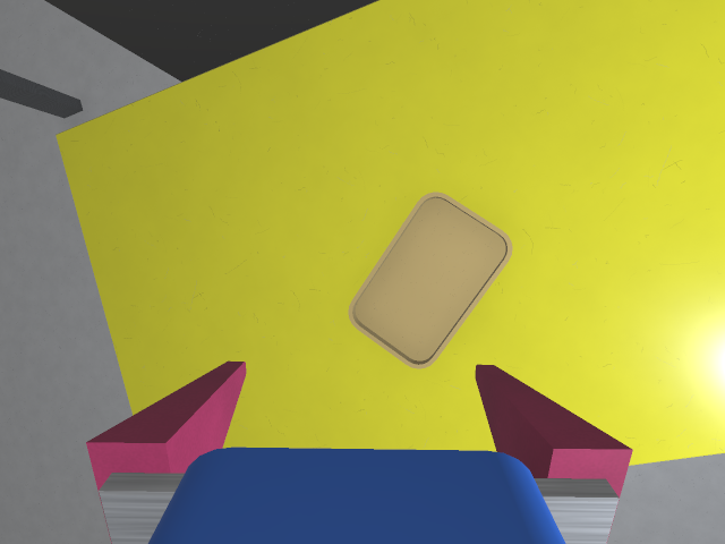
What's the z-distance of the tray at (429, 279) from the camera?

17.1 inches.

What's the z-distance of the point at (156, 263) from the camera?

20.0 inches.

What's the z-distance of the point at (199, 185) from the camera?

19.2 inches.

What's the z-distance of the point at (188, 303) from the camera?

19.8 inches.

What's the z-distance of the point at (192, 268) from the camera?

19.6 inches.

